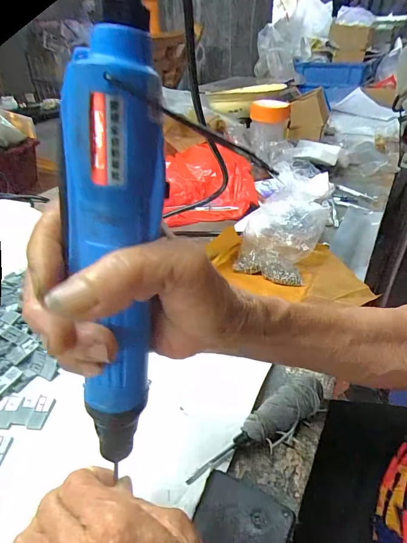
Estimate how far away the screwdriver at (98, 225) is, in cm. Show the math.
Edges: (112, 25), (112, 462)
Actual span across the line of sight ≈ 19.0 cm
Span in pixels = 462 - 25 = 437 px
Focal length ≈ 350 px
Distance from the camera = focal length × actual span / span in pixels = 350 × 19.0 / 437 = 15.2 cm
